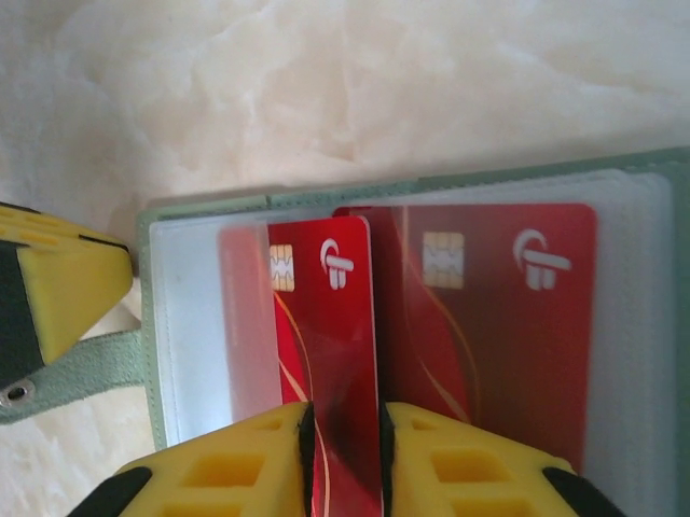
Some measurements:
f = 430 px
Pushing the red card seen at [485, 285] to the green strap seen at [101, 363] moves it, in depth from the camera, farther
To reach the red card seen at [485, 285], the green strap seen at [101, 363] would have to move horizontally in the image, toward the right.
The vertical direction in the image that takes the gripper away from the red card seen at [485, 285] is down.
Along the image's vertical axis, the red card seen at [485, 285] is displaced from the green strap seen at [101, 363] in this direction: up.
